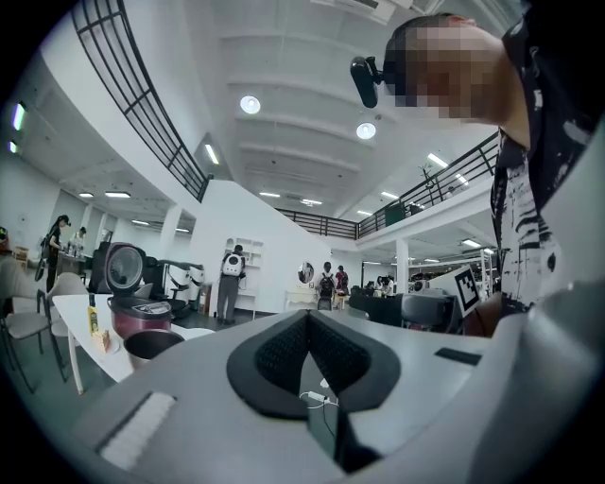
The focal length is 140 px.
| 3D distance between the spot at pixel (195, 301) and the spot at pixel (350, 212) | 28.0 feet. |
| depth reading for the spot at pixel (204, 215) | 12.0 feet. |
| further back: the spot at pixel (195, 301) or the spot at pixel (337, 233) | The spot at pixel (337, 233). |
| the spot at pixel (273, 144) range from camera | 17.3 feet. |
